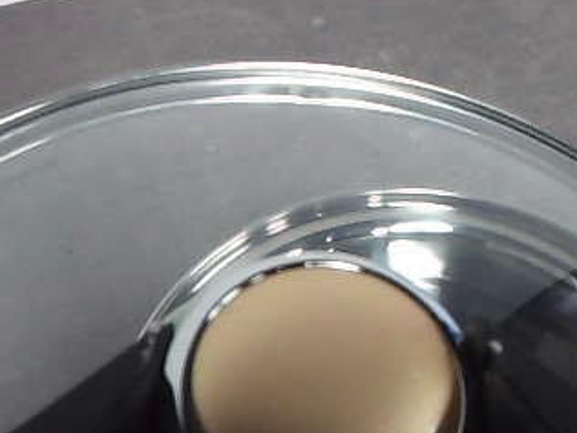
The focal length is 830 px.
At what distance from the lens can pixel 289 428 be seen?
0.103 meters

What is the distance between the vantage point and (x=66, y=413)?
0.332ft

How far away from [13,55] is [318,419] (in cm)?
65.2

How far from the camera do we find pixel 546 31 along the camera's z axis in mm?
703

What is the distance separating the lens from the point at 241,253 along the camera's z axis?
0.186m

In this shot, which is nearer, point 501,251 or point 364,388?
point 364,388

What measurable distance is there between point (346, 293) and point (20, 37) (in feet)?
2.163

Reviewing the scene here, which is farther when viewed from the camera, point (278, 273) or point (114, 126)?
point (114, 126)

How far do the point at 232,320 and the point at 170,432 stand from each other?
0.056 feet

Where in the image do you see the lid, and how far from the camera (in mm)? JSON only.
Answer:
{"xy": [88, 254], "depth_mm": 183}

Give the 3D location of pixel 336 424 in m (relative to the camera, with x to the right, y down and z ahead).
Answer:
(0.006, 0.026, 0.103)

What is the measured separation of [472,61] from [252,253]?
537 millimetres

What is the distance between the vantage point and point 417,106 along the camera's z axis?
0.194 metres

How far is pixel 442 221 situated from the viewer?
184 mm

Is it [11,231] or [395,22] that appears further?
[395,22]

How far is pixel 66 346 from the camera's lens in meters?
0.179

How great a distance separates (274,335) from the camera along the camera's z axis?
0.361 ft

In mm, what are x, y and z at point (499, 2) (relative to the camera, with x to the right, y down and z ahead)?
(190, -193, 734)
